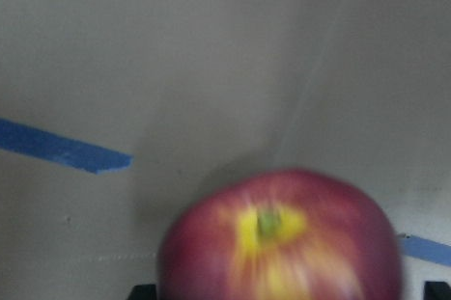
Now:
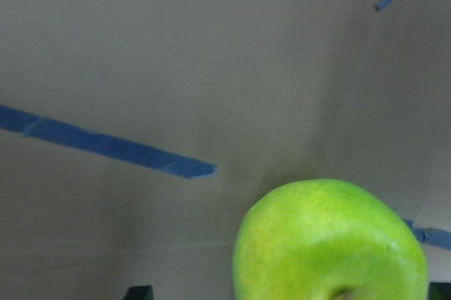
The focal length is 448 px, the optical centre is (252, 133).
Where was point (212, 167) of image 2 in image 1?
[126, 158]
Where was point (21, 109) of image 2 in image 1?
out of view
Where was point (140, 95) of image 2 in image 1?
[18, 55]
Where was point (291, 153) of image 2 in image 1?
[234, 142]
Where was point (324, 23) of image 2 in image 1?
out of view
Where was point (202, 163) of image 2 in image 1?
[112, 153]
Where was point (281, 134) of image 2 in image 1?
[222, 117]
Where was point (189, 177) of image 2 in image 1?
[94, 171]
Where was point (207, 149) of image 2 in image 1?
[118, 133]
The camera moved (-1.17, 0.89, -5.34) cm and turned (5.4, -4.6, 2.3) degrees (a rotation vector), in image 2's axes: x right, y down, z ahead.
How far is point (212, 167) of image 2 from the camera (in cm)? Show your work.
In image 1: (126, 158)
Lens distortion: small
With the camera's turn undone = (126, 158) rotated by (-5.4, 4.6, -2.3) degrees = (165, 204)
Disparity in x = 165 - 212 = -47 px
Pixels from centre = 165 - 252 = -87 px
Depth = (focal length × move right - pixels from centre × move ahead) / disparity = (448 × (-1.17) - (-87) × (-5.34)) / (-47) = (-524.16 - 464.58) / (-47) = -988.74 / (-47) = 21.0 cm
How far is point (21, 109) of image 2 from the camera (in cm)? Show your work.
In image 1: out of view, so can't triangulate
Depth ≈ 19.0 cm
